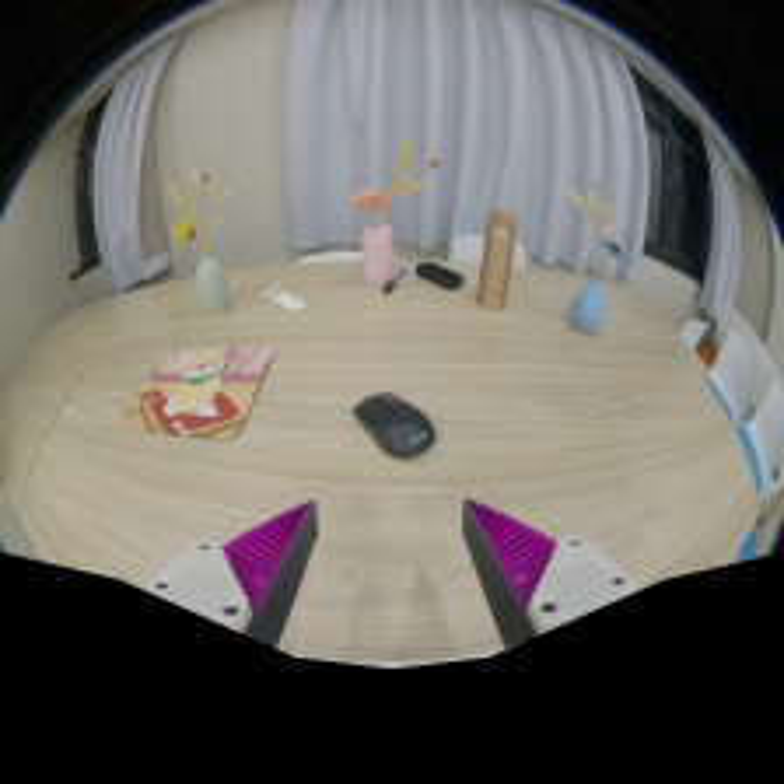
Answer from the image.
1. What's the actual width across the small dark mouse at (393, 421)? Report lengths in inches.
Around 2.0 in, I'd say.
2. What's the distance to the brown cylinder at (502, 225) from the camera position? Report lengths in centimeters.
Its depth is about 49.7 cm.
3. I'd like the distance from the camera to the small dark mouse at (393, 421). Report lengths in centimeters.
That's 33.7 cm.
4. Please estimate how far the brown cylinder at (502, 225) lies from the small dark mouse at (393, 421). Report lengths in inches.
Roughly 17.2 in.
